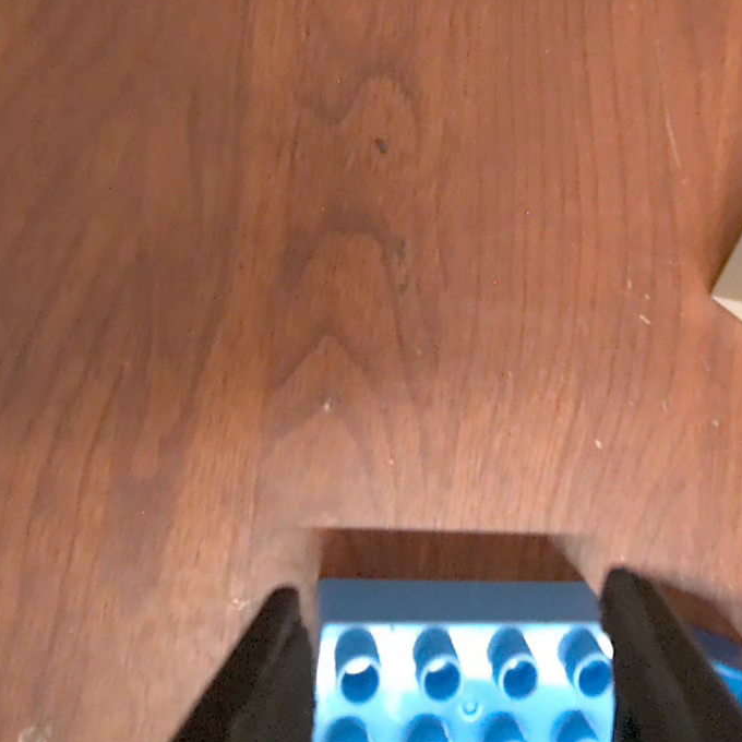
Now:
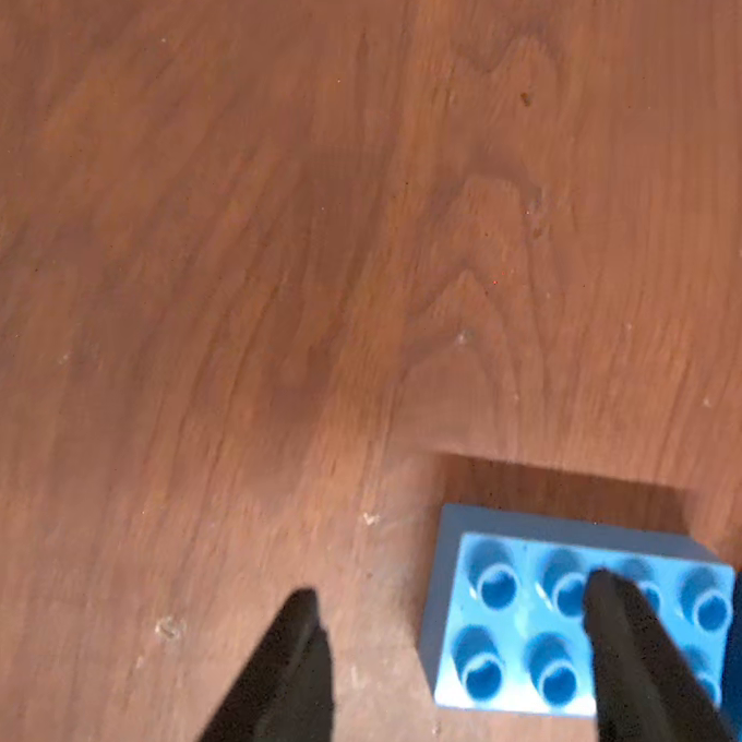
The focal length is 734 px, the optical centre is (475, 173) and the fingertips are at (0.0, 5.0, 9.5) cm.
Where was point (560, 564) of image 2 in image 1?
[431, 645]
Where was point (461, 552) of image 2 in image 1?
[323, 644]
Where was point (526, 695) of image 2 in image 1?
out of view
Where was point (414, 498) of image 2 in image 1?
[287, 577]
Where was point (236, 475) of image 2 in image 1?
[91, 575]
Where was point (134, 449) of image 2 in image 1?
out of view
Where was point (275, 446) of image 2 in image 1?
[131, 541]
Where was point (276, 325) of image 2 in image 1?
[122, 416]
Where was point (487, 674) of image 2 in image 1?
out of view
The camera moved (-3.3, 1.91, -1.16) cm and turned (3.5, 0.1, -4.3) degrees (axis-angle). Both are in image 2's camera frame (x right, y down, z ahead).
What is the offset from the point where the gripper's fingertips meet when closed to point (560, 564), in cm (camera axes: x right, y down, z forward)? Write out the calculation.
Match in image 1: (431, 645)
Lens distortion: small
Without the rotation = (431, 645) rotated by (-3.5, -0.1, 4.3) degrees = (389, 706)
Shift in x = 389 - 560 = -171 px
Pixels from centre = 389 - 475 = -86 px
Depth = (focal length × move right - pixels from centre × move ahead) / shift = (734 × (-3.3) - (-86) × (-1.16)) / (-171) = (-2422.2 - 99.76) / (-171) = -2521.96 / (-171) = 14.7 cm
Right of the camera ≈ 1.7 cm
Down from the camera ≈ 7.3 cm
Offset = (right, down, depth) - fingertips = (1.7, 7.3, 14.7) - (0.0, 5.0, 9.5) = (1.7, 2.3, 5.2) cm
Would closing now pinch that exact spot? no
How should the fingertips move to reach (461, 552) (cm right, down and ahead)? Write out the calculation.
Match in image 1: (323, 644)
Lens distortion: small
Without the rotation = (323, 644) rotated by (-3.5, -0.1, 4.3) degrees = (277, 697)
Shift in x = 277 - 461 = -184 px
Pixels from centre = 277 - 475 = -198 px
Depth = (focal length × move right - pixels from centre × move ahead) / shift = (734 × (-3.3) - (-198) × (-1.16)) / (-184) = (-2422.2 - 229.68) / (-184) = -2651.88 / (-184) = 14.4 cm
Right of the camera ≈ -0.3 cm
Down from the camera ≈ 7.0 cm
Offset = (right, down, depth) - fingertips = (-0.3, 7.0, 14.4) - (0.0, 5.0, 9.5) = (-0.3, 2.0, 4.9) cm
Would closing now pinch that exact spot? no
